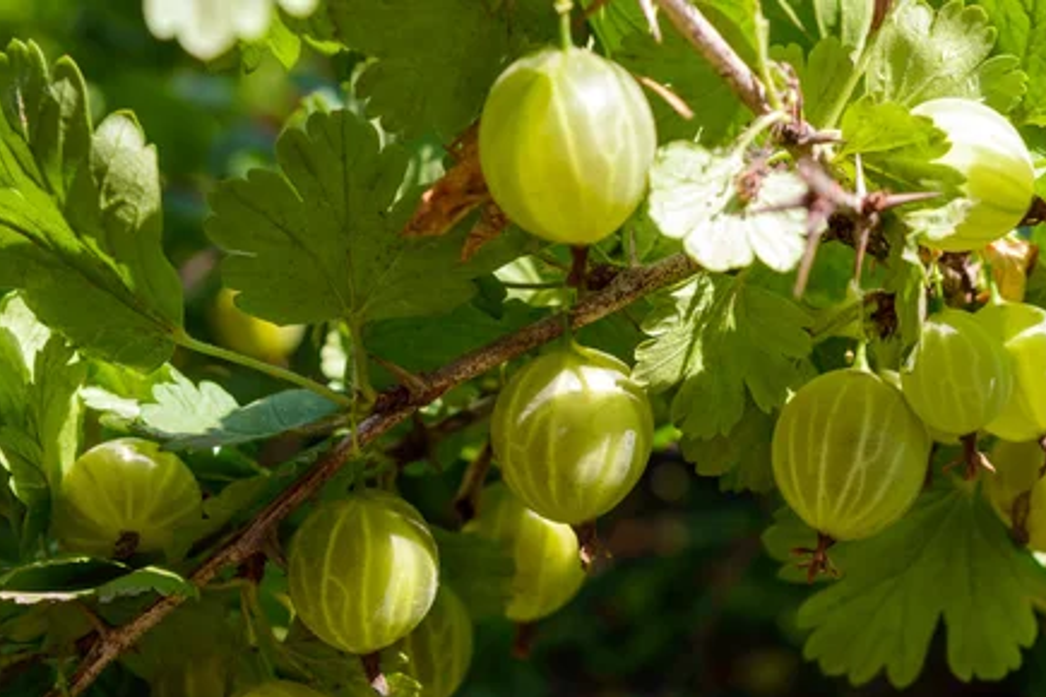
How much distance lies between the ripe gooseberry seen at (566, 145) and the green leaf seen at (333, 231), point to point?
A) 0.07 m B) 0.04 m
B) 0.04 m
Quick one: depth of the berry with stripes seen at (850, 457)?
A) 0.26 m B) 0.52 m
A) 0.26 m
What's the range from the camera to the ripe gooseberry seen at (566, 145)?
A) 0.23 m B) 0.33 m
A) 0.23 m
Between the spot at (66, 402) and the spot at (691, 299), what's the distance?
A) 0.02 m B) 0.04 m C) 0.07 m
C) 0.07 m
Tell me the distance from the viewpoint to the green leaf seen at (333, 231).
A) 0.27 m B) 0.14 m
A) 0.27 m
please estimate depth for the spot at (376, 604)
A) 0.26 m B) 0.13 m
A) 0.26 m
